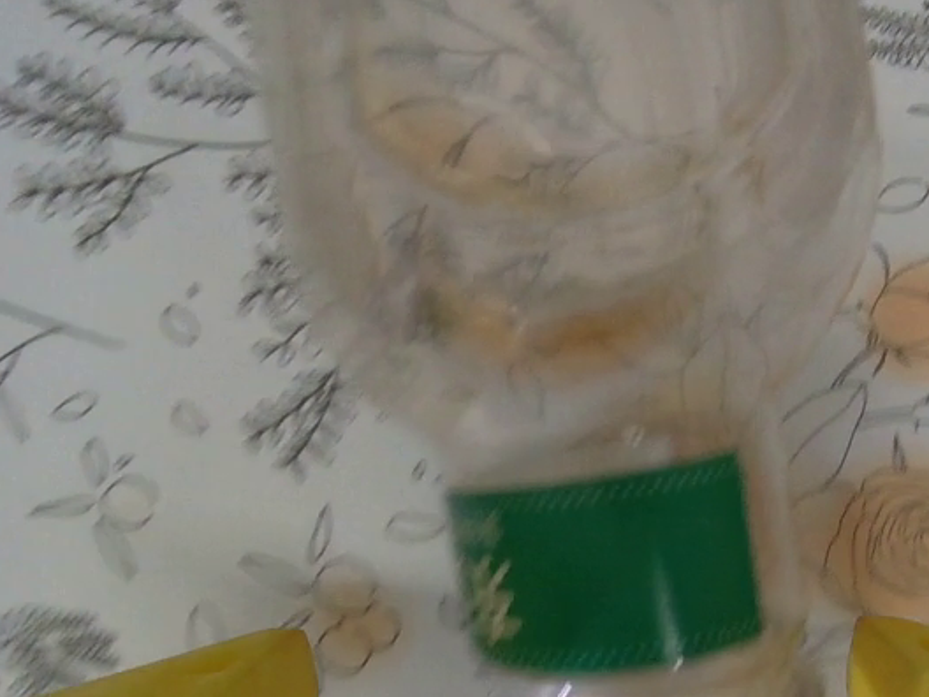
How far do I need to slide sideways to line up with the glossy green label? right: 2 mm
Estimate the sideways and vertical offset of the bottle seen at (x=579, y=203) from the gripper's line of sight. right: 1 mm, then up: 53 mm
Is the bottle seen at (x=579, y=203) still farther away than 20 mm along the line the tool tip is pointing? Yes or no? yes
